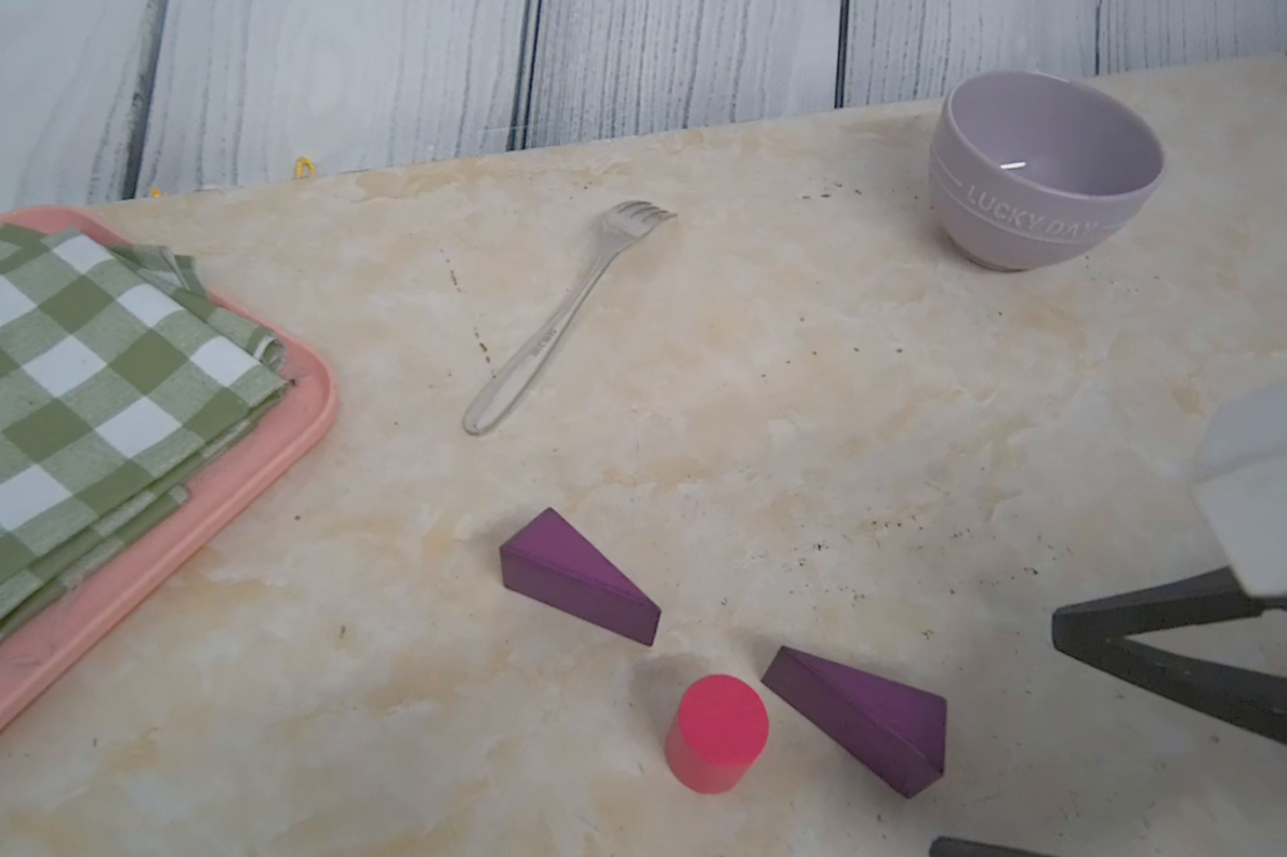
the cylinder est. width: 3 centimetres.
